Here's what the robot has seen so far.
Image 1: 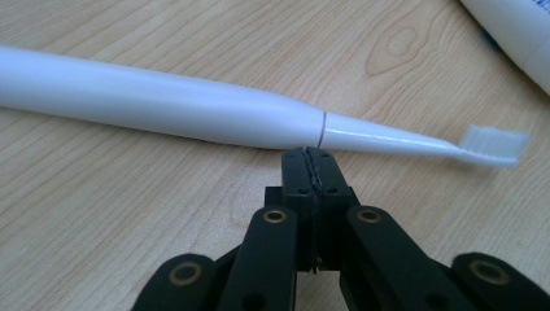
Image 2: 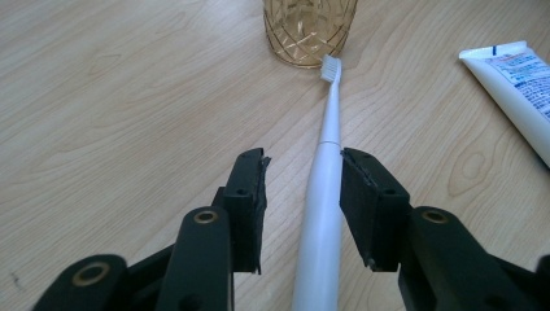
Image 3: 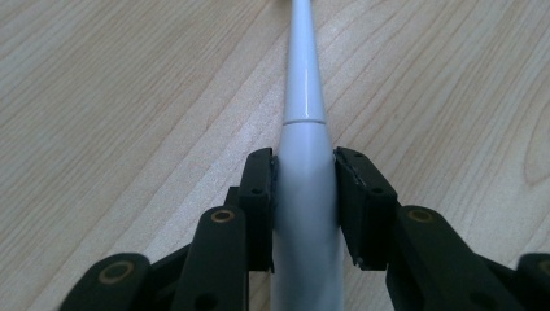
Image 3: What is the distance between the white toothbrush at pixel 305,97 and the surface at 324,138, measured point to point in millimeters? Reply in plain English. It comes to 14mm.
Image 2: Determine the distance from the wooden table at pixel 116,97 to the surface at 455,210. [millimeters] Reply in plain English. Approximately 273mm.
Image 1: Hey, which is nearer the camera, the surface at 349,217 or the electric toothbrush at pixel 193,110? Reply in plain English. The surface at 349,217, I think.
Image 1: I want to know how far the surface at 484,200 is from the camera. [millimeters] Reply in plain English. It's 122mm away.
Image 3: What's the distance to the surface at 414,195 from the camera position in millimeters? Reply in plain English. Estimated at 113mm.
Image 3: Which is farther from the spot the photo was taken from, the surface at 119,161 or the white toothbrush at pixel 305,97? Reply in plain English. I think the surface at 119,161.
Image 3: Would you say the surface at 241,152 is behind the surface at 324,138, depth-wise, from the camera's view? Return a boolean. true
